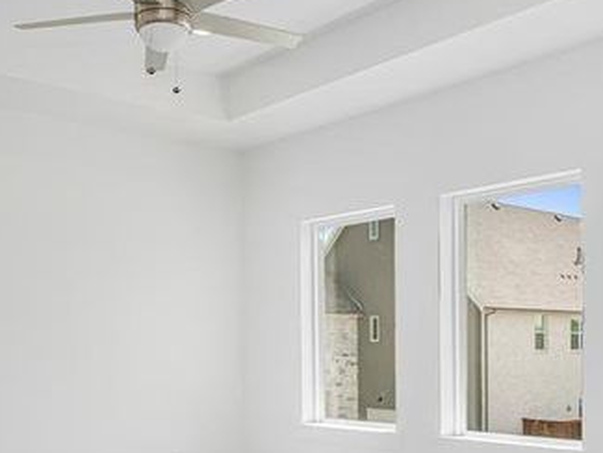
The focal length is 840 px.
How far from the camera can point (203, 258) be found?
6.77 meters

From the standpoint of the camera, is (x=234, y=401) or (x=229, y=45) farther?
(x=234, y=401)

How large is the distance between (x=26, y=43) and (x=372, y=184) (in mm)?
2431

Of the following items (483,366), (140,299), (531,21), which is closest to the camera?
(531,21)

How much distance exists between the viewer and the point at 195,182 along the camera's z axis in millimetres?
6804

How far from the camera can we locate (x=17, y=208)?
5705mm

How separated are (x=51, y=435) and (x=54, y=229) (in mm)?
1457

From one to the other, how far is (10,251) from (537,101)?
3.47 m

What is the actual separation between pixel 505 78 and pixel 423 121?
0.63 meters

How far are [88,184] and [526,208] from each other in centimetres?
304

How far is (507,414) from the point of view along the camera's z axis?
17.0 feet

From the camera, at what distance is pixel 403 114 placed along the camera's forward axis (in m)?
5.81

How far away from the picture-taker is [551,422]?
4.97 meters

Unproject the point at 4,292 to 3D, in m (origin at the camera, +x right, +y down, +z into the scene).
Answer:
(-2.02, 0.45, 5.56)

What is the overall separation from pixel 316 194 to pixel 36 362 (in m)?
2.39

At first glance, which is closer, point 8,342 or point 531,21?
point 531,21

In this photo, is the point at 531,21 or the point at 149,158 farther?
the point at 149,158

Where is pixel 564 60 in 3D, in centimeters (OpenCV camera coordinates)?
(143, -88, 494)

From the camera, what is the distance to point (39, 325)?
18.7 ft

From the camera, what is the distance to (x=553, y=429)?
16.2 ft

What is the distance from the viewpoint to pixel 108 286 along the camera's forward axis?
6136mm

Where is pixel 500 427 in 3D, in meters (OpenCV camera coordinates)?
(1.23, 1.27, 5.22)

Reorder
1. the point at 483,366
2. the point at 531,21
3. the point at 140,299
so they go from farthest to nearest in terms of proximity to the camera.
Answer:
the point at 140,299
the point at 483,366
the point at 531,21
